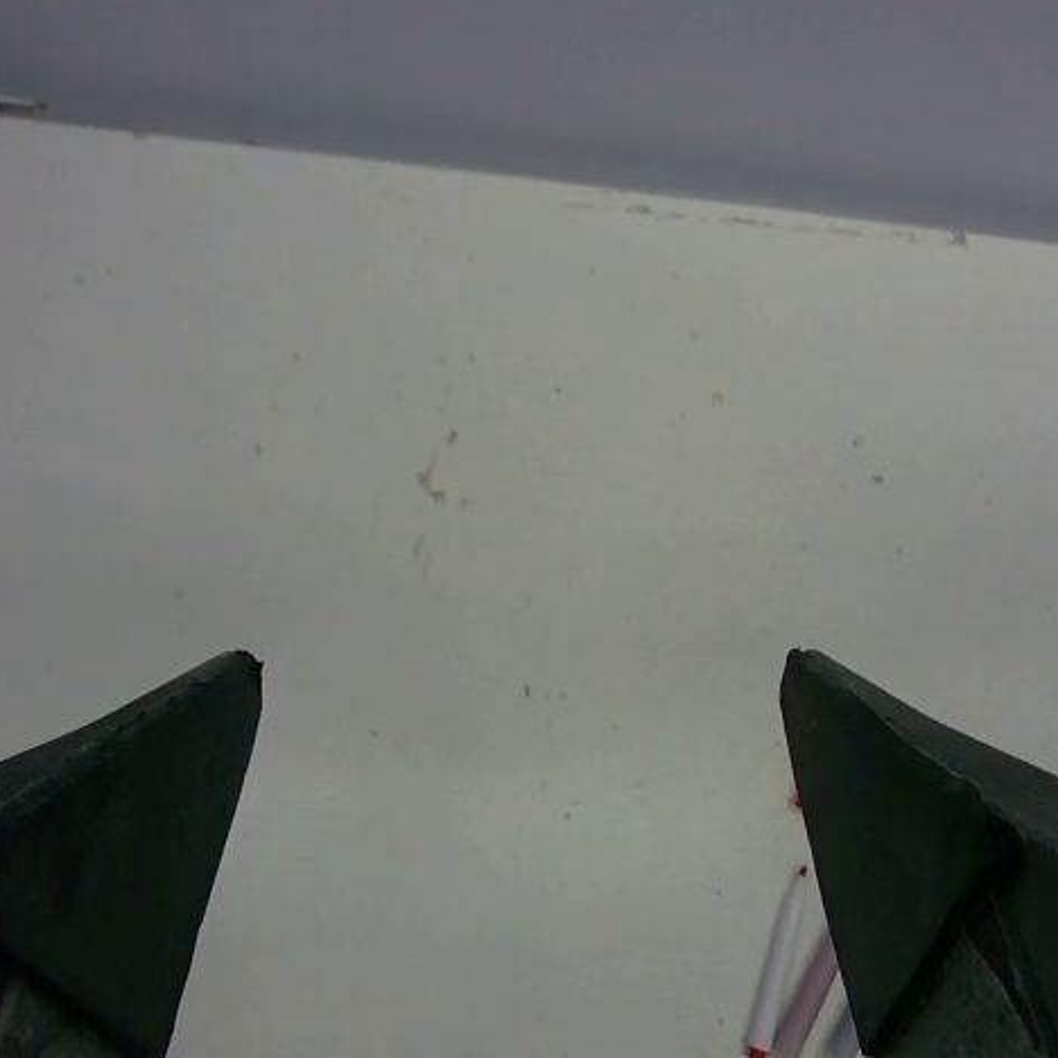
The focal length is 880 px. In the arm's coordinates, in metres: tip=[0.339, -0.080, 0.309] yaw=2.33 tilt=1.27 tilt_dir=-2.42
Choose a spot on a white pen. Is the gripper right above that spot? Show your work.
White pen: at (790, 909)
Where the gripper would land: (488, 836)
Error right in the image ~ 0.147 m
Error up in the image ~ -0.034 m
Image right, in the arm's axes = (cos(yaw), sin(yaw)) = (cos(2.33), sin(2.33)) = (-0.688, 0.725)
Image up, in the arm's axes = (-sin(yaw), cos(yaw)) = (-0.725, -0.688)
Move = error right * image right + error up * image up = 0.147 * (-0.688, 0.725) + (-0.034) * (-0.725, -0.688) = (-0.076, 0.130) m
Goal = tip + move = (0.339, -0.080) + (-0.076, 0.130) = (0.263, 0.050) m
Length of the move = sqrt((-0.076)**2 + 0.130**2) = 0.151 m
Lined up (within 0.02 m)? 0.151 >= 0.02, so no
